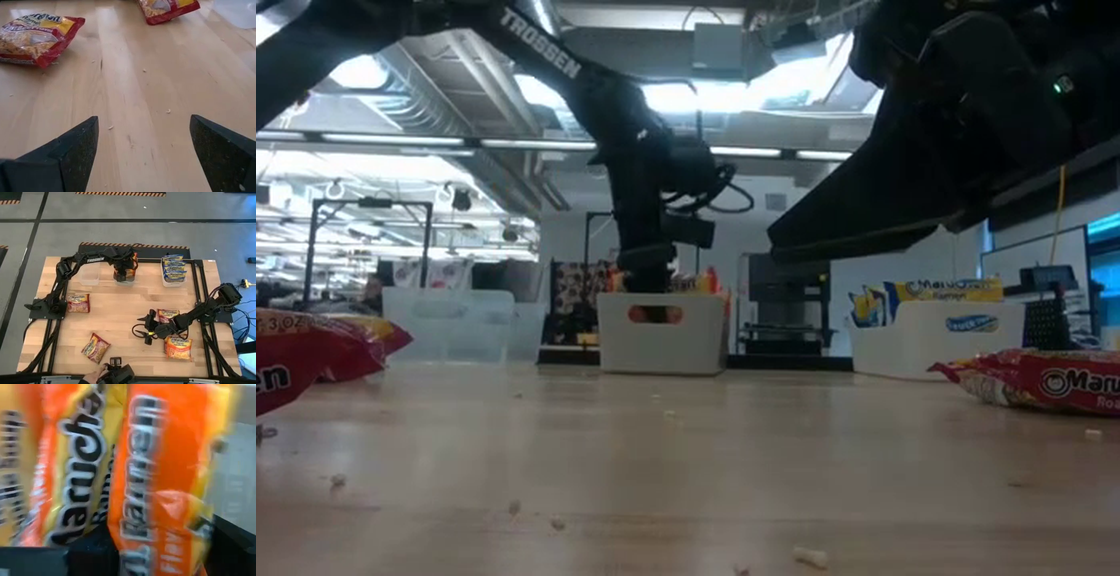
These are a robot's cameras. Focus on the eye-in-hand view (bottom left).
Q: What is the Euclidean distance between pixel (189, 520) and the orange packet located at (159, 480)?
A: 1.7 centimetres
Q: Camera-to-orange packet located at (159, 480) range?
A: 6.0 centimetres
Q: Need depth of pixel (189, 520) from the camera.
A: 5.8 centimetres
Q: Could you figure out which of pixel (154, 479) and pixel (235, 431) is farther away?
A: pixel (235, 431)
